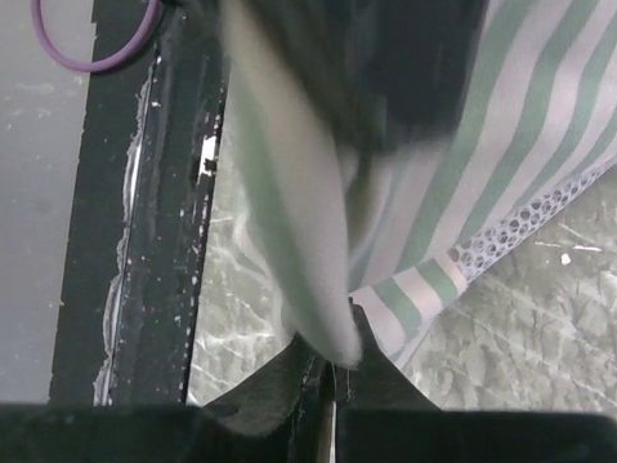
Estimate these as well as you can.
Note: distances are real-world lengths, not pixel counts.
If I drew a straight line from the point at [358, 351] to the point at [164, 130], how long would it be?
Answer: approximately 0.345 m
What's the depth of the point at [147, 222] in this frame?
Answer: approximately 0.407 m
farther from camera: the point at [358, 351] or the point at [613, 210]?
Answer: the point at [613, 210]
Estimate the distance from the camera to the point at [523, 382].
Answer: approximately 0.314 m
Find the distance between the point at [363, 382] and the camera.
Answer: approximately 0.087 m
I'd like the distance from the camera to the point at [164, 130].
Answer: approximately 0.410 m
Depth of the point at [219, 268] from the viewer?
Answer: approximately 0.388 m
